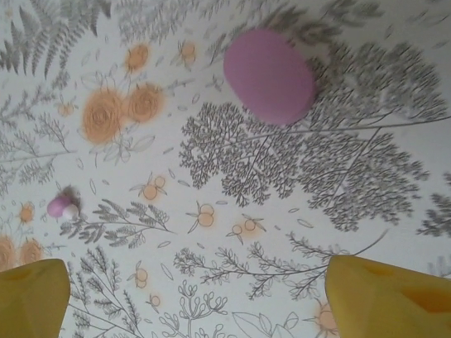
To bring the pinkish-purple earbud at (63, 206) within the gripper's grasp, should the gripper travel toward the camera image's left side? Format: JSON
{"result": "yes"}
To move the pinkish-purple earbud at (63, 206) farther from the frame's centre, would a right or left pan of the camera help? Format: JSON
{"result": "right"}
